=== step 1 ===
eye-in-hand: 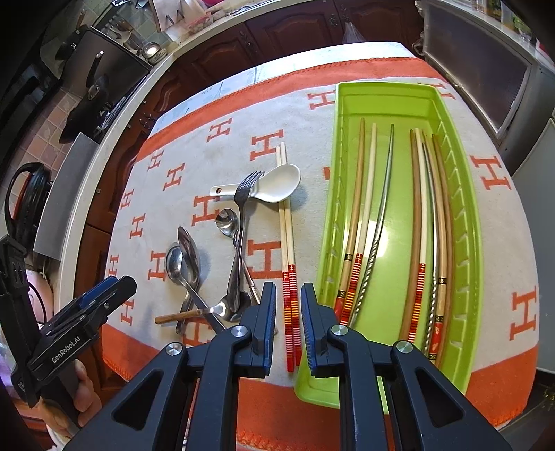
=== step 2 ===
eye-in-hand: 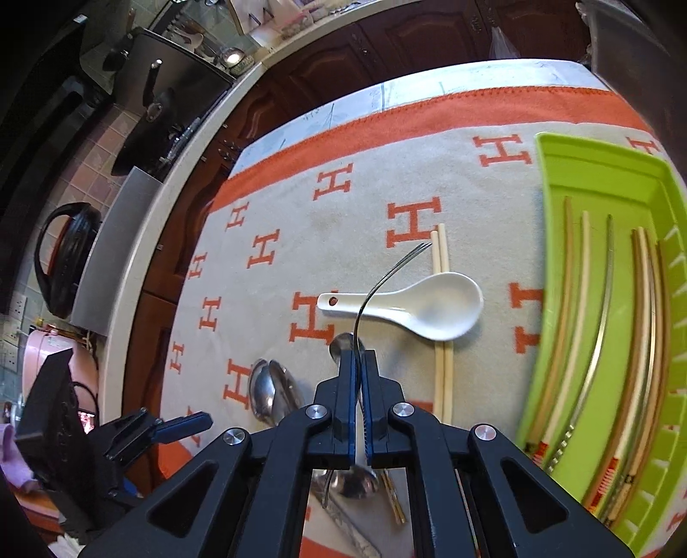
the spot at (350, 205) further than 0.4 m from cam nope
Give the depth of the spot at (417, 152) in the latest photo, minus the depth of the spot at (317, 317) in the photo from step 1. 0.122 m
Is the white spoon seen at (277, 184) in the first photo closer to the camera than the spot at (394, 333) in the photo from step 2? nope
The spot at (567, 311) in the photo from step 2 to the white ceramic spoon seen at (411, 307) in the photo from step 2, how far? 0.098 m
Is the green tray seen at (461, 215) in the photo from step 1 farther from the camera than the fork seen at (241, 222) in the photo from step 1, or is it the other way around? the fork
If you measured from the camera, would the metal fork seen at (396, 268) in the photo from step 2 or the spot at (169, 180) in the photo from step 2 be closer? the metal fork seen at (396, 268) in the photo from step 2
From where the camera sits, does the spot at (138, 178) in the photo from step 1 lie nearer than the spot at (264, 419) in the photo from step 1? nope
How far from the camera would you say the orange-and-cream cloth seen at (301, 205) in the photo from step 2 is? 0.268 m
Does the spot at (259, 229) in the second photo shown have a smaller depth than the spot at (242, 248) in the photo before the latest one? nope
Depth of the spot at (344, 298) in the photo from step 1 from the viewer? 0.164 m
